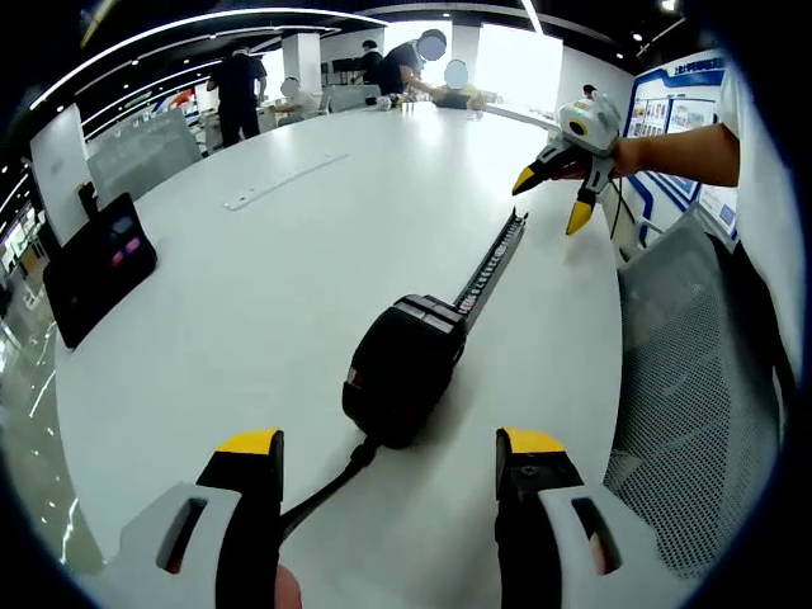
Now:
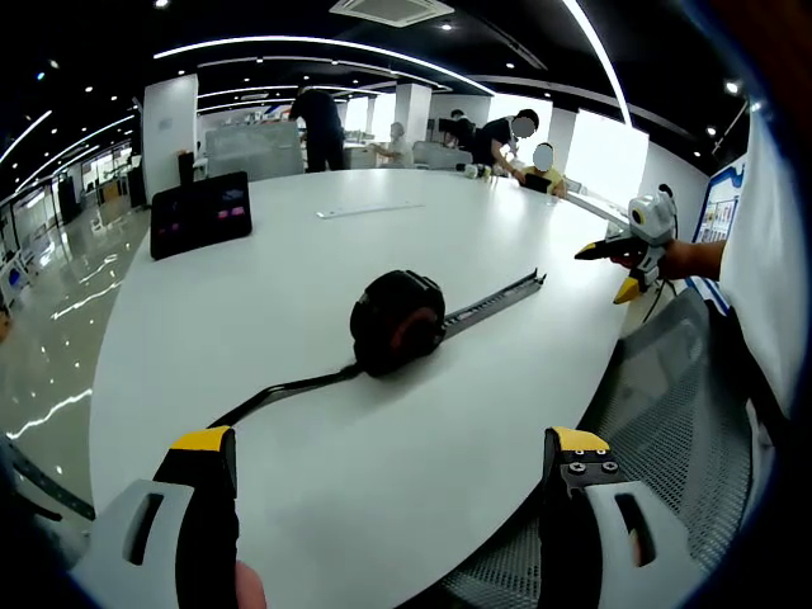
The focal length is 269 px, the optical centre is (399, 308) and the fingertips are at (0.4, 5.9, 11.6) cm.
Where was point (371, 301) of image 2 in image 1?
[365, 379]
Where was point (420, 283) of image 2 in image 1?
[436, 322]
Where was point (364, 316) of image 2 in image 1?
[363, 396]
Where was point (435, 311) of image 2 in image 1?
[458, 347]
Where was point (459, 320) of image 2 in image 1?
[464, 313]
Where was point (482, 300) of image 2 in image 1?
[476, 272]
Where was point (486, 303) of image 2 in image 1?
[483, 276]
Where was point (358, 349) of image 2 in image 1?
[364, 428]
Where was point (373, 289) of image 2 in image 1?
[365, 357]
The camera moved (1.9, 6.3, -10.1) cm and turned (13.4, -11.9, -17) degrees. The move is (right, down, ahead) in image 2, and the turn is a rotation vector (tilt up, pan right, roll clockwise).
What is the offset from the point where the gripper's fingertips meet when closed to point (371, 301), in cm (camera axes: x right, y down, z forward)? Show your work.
Same point in image 1: (365, 379)
Lens distortion: small
With the camera's turn undone = (365, 379) rotated by (-13.4, 11.9, 17) degrees = (389, 444)
Disparity in y = 444 - 301 = 143 px
Pixels from centre = 444 - 308 = 136 px
Depth = (focal length * move down - pixels from centre * move ahead) / disparity = (269 * 6.3 - 136 * (-10.1)) / 143 = (1694.7 - (-1373.6)) / 143 = 3068.3 / 143 = 21.5 cm
Right of the camera = (x - centre x) * depth / focal length = (371 - 399) * 21.5 / 269 = -2.2 cm
Down from the camera = (y - centre y) * depth / focal length = (301 - 308) * 21.5 / 269 = -0.6 cm
From the fingertips = (right, down, depth) - fingertips = (-2.2, -0.6, 21.5) - (0.4, 5.9, 11.6) = (-2.6, -6.5, 9.9) cm
Would closing now pinch that exact spot? no
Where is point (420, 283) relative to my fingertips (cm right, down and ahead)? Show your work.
Same point in image 1: (436, 322)
Lens distortion: small
With the camera's turn undone = (436, 322) rotated by (-13.4, 11.9, 17) degrees = (482, 409)
Disparity in y = 409 - 283 = 126 px
Pixels from centre = 409 - 308 = 101 px
Depth = (focal length * move down - pixels from centre * move ahead) / disparity = (269 * 6.3 - 101 * (-10.1)) / 126 = (1694.7 - (-1020.1)) / 126 = 2714.8 / 126 = 21.5 cm
Right of the camera = (x - centre x) * depth / focal length = (420 - 399) * 21.5 / 269 = 1.7 cm
Down from the camera = (y - centre y) * depth / focal length = (283 - 308) * 21.5 / 269 = -2.0 cm
From the fingertips = (right, down, depth) - fingertips = (1.7, -2.0, 21.5) - (0.4, 5.9, 11.6) = (1.3, -7.9, 9.9) cm
Would closing now pinch that exact spot? no
